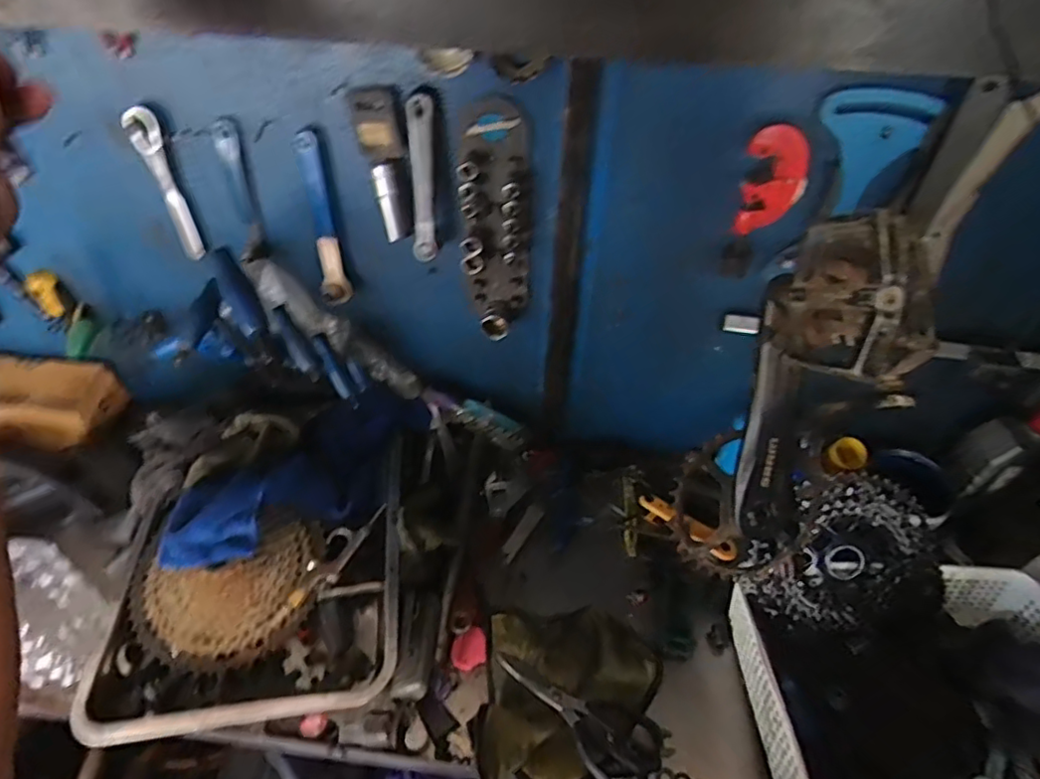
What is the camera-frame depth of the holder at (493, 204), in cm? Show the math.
Edge pixels: (491, 96), (500, 339)
Physical size across the line of sight ≈ 25.8 cm
Size in the image = sqrt((500 - 491)^2 + (339 - 96)^2) = 243 px
Focal length ≈ 600 px
Depth = focal length * physical size / size in the image = 600 * 25.8 / 243 = 63.7 cm
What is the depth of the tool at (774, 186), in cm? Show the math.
Edge pixels: (781, 123), (761, 229)
Physical size across the line of sight ≈ 10.2 cm
Size in the image = sqrt((781 - 761)^2 + (229 - 123)^2) = 108 px
Depth = focal length * physical size / size in the image = 600 * 10.2 / 108 = 56.7 cm
